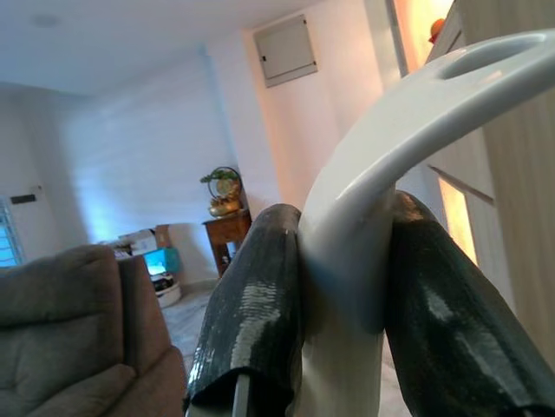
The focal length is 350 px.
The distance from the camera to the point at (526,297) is 32.9 in.
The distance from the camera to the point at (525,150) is 30.5 in.
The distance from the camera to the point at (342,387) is 3.3 in.
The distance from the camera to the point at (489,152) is 31.4 in.
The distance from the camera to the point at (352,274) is 2.7 in.
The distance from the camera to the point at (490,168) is 31.6 in.
